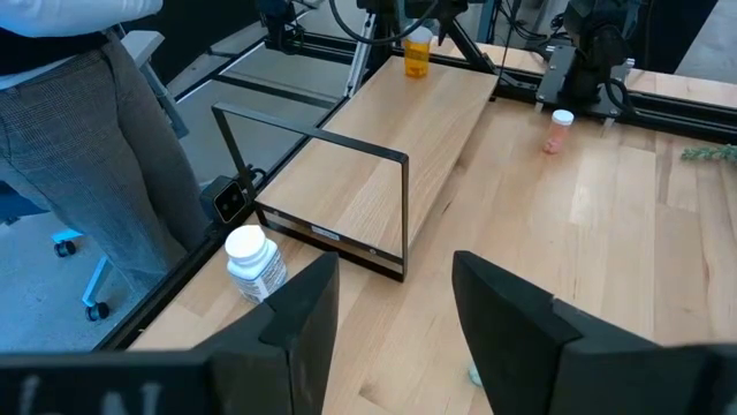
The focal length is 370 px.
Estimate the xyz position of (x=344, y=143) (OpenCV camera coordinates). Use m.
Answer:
(-0.018, -0.051, 0.309)

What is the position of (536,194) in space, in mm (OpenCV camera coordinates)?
(229, -15, 502)

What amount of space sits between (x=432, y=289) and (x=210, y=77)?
2628 millimetres

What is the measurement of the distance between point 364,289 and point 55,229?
1.87 m

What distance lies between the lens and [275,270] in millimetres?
398

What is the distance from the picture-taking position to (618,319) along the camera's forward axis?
0.38 m

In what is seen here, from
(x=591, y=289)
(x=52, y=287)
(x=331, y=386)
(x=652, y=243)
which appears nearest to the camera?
(x=331, y=386)

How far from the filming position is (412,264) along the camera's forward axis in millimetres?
437

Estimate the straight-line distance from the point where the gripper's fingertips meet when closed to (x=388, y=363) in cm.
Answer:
28.6

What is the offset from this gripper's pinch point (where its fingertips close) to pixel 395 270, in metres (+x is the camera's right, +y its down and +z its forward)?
(0.021, 0.054, 0.306)

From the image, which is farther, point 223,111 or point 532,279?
point 532,279

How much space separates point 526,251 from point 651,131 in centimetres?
33.5

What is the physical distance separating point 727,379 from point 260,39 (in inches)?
130.19

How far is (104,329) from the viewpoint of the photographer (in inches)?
51.67

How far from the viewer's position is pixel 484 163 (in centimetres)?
54.8

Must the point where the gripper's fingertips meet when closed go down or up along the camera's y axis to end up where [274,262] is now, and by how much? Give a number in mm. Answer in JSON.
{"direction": "down", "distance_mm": 41}

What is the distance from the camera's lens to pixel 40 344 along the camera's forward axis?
1285mm

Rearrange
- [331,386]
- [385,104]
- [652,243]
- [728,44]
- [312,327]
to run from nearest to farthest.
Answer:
[312,327] < [331,386] < [652,243] < [385,104] < [728,44]

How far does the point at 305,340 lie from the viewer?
0.07 meters

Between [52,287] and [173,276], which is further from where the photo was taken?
[52,287]

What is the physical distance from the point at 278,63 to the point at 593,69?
2.41m

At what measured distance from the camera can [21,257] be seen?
1564 mm

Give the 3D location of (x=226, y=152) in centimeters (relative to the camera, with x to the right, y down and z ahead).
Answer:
(-74.3, -27.5, 195.9)

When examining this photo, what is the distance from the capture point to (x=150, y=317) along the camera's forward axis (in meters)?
0.41

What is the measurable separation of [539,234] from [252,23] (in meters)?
3.40

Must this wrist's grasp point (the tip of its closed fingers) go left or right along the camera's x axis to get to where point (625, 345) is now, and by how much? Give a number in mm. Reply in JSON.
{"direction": "right", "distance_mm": 29}

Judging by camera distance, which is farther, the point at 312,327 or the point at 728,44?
the point at 728,44
